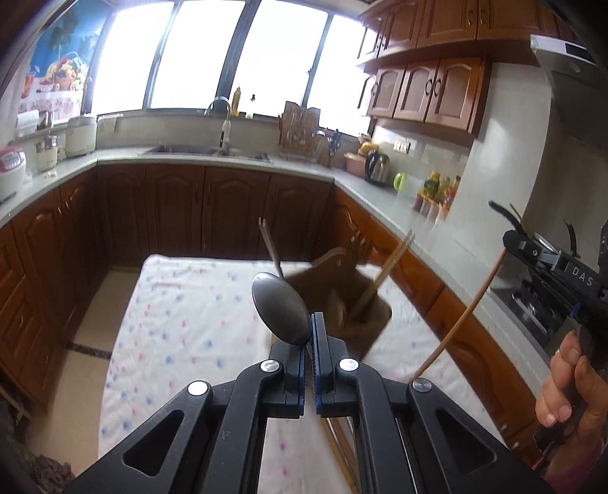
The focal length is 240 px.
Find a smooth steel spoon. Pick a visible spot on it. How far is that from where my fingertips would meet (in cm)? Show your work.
Where the fingertips would meet: pixel (308, 322), depth ≈ 13.1 cm
Smooth steel spoon: pixel (281, 307), depth ≈ 9.5 cm
Forward = object depth - fingertip depth = 9.5 - 13.1 = -3.6 cm
Right of the fingertips ≈ -1.1 cm
Down from the fingertips ≈ -1.6 cm
Straight-line distance = √(forward² + right² + down²) = √((-3.6)² + (-1.1)² + (-1.6)²) = 4.1 cm
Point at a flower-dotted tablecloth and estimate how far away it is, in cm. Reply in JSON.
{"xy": [181, 326], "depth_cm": 34.6}
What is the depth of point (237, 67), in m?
1.275
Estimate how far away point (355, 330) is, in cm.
30.5
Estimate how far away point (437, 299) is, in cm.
58.4
